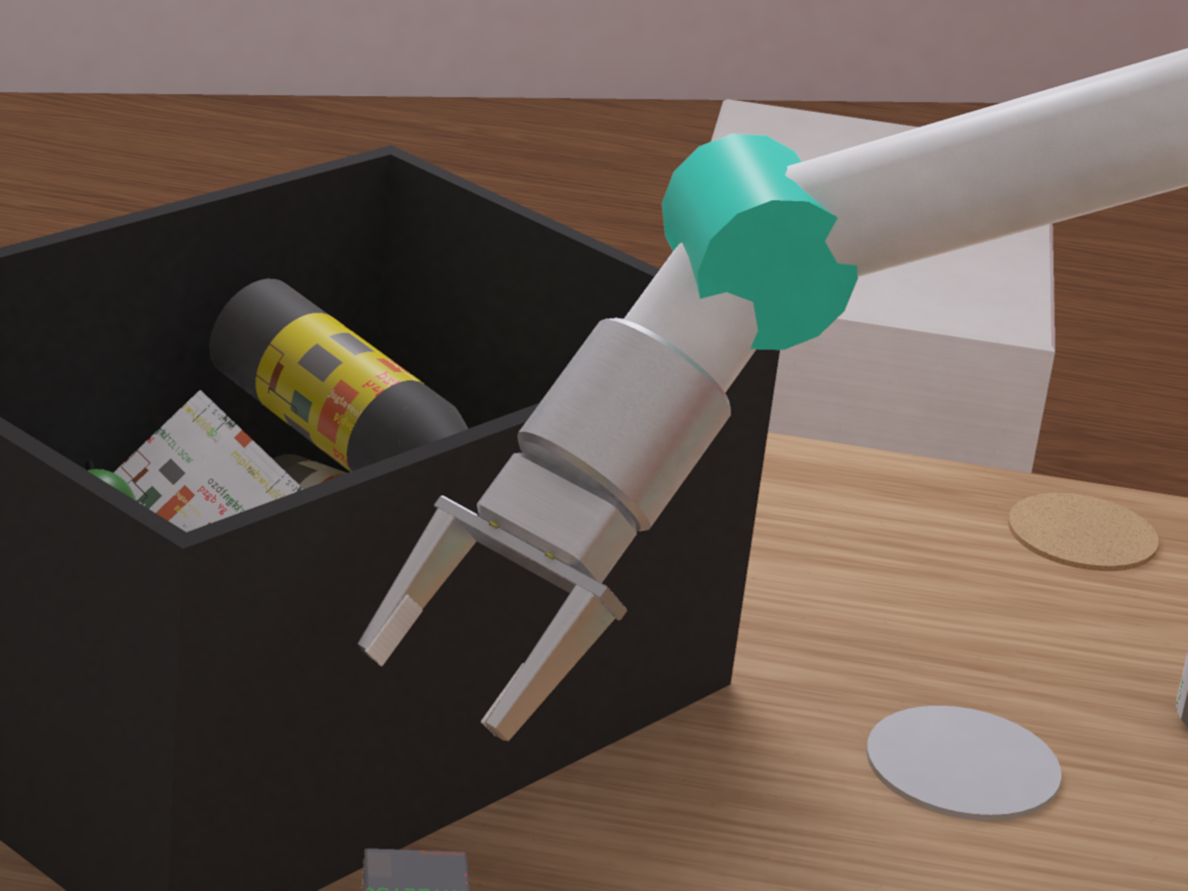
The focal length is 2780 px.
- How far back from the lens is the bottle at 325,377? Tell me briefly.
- Along the camera's viewing axis, the bottle at 325,377 is 1.46 m out.
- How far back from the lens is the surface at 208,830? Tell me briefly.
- Along the camera's viewing axis, the surface at 208,830 is 1.26 m out.
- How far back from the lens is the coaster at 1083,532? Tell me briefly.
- Along the camera's viewing axis, the coaster at 1083,532 is 1.75 m out.
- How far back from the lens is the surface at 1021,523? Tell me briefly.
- Along the camera's viewing axis, the surface at 1021,523 is 1.75 m out.
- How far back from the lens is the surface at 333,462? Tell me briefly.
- Along the camera's viewing axis, the surface at 333,462 is 1.68 m out.
